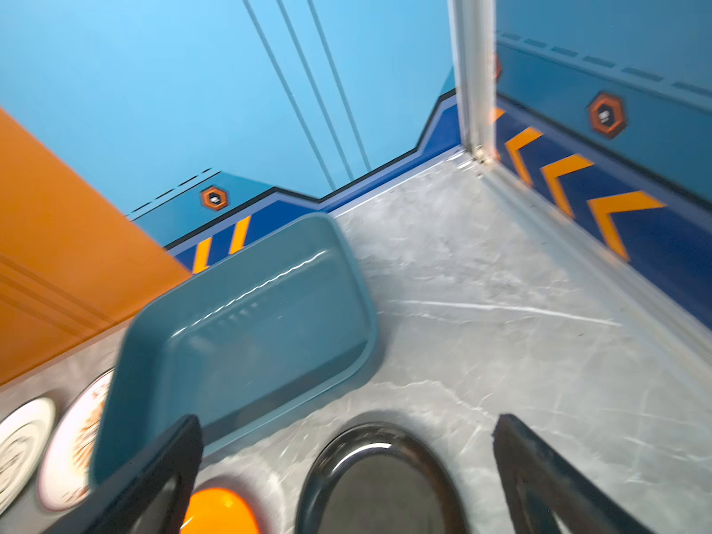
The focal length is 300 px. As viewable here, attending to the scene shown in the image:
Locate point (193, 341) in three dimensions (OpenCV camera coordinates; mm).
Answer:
(-252, 108, 461)

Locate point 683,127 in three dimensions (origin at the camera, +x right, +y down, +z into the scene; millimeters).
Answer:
(270, -108, 253)

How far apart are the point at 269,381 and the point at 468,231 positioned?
0.322 metres

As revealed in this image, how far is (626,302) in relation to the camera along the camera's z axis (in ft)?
1.015

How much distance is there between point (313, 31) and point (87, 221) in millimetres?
441

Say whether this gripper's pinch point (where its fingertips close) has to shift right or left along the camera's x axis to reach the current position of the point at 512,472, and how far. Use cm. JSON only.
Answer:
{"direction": "right", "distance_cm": 4.8}

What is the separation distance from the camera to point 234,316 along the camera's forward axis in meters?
0.463

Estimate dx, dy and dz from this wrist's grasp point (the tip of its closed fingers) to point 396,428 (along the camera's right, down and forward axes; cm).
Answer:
(4.2, 9.7, 19.7)

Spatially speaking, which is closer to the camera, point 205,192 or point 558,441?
point 558,441

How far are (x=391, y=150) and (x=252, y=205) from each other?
10.41 inches

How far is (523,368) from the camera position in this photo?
300 millimetres

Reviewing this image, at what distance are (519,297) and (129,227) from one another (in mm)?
589

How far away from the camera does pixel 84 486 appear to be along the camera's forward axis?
0.393 m

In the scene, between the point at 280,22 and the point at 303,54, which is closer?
the point at 280,22

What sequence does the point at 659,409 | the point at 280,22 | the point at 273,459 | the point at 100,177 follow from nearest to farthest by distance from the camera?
the point at 659,409, the point at 273,459, the point at 280,22, the point at 100,177

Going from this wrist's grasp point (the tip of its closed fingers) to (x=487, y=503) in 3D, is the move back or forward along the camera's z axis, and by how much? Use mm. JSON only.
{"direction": "forward", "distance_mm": 161}

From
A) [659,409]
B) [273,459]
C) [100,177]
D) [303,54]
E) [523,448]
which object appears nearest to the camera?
[523,448]

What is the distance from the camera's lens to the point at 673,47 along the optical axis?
0.772 ft

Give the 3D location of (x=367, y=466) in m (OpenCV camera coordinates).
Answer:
(0.011, 0.178, 0.292)

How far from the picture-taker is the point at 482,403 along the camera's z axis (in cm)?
29.6

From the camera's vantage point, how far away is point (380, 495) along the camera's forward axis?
278 millimetres

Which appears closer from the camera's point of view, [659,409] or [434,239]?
[659,409]

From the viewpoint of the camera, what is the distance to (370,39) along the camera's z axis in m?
0.412

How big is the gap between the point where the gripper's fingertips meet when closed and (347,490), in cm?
24.4

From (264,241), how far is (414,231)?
0.734ft

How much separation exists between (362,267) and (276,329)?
148 millimetres

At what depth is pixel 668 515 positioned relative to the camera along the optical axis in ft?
0.723
